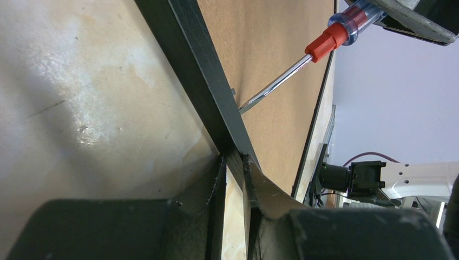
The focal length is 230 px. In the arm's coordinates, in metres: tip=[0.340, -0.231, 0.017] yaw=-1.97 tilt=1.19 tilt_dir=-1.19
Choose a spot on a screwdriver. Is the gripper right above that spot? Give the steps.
Screwdriver: pixel (348, 23)
Going straight down, the gripper lands at: (233, 160)
Error right in the image ≈ 0.032 m
Error up in the image ≈ 0.083 m
Image right, in the arm's axes = (cos(yaw), sin(yaw)) = (cos(-1.97), sin(-1.97)) = (-0.389, -0.921)
Image up, in the arm's axes = (-sin(yaw), cos(yaw)) = (0.921, -0.389)
Move = error right × image right + error up × image up = 0.032 × (-0.389, -0.921) + 0.083 × (0.921, -0.389) = (0.064, -0.062) m
New position = tip + move = (0.340, -0.231) + (0.064, -0.062) = (0.404, -0.293) m
Length of the move = √(0.064² + (-0.062)²) = 0.089 m
Lined up (within 0.02 m)? 0.089 ≥ 0.02, so no
